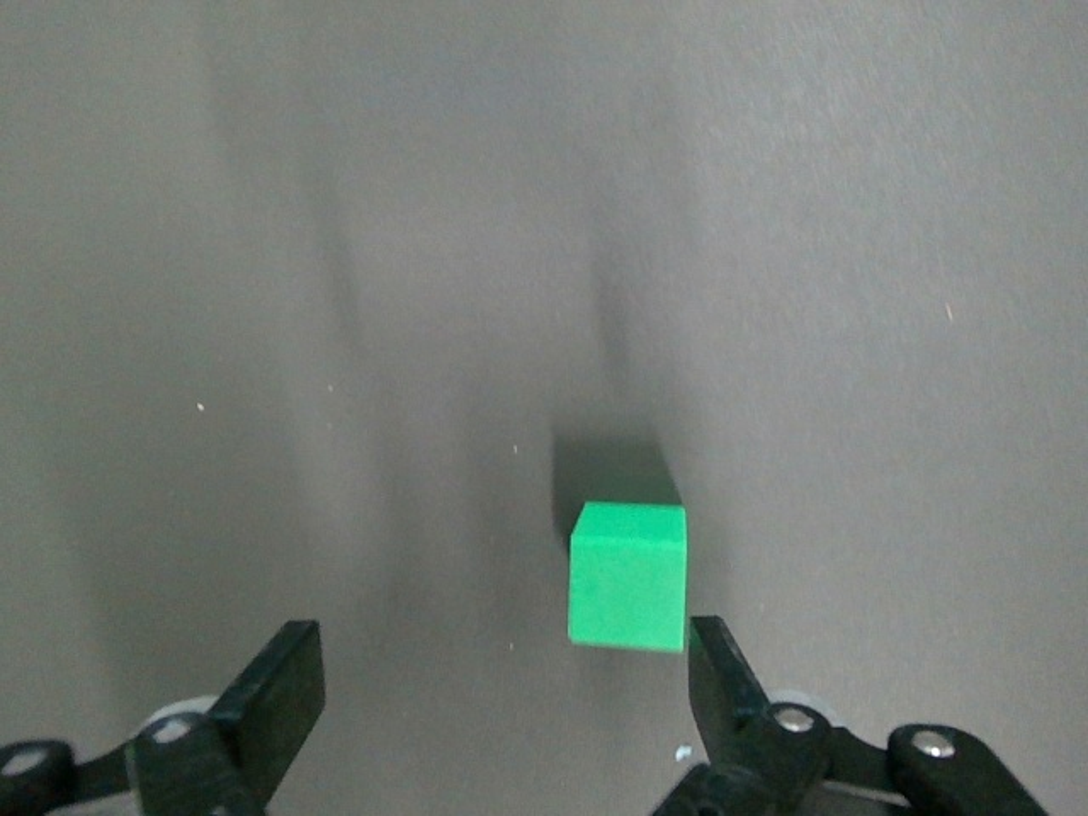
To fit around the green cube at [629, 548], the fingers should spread 0.03 m.
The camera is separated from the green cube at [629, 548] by 0.20 m.
